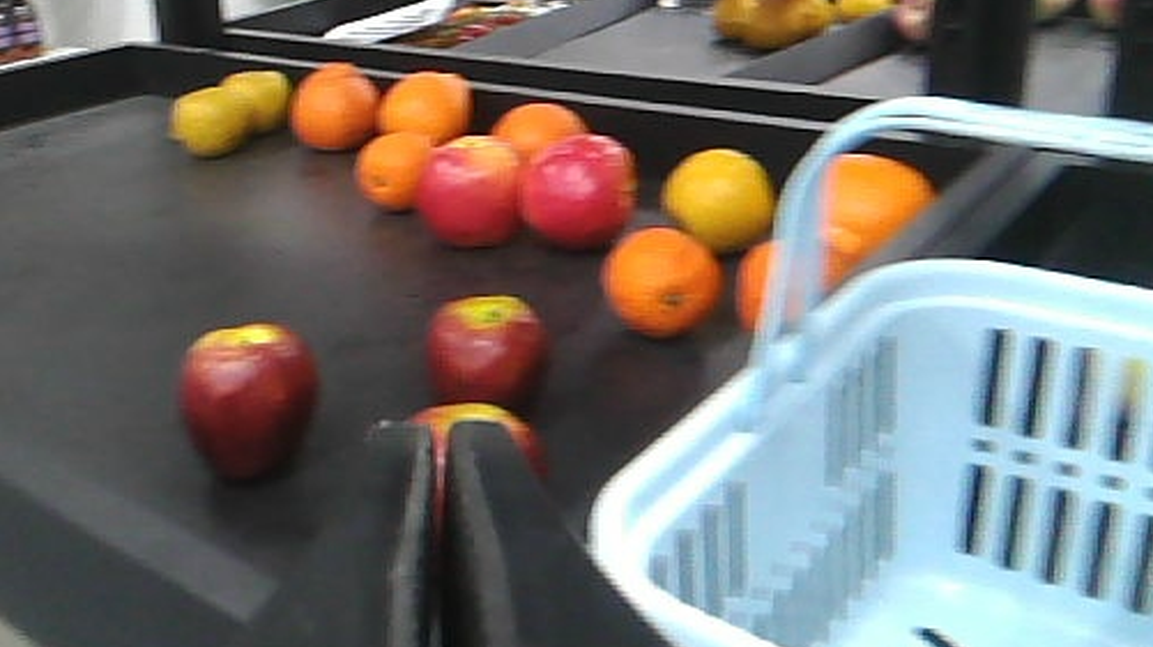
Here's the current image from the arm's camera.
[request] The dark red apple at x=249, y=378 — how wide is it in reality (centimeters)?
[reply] 7.4
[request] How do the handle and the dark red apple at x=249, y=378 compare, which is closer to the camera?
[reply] handle
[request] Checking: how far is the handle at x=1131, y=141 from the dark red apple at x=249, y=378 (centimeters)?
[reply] 41.9
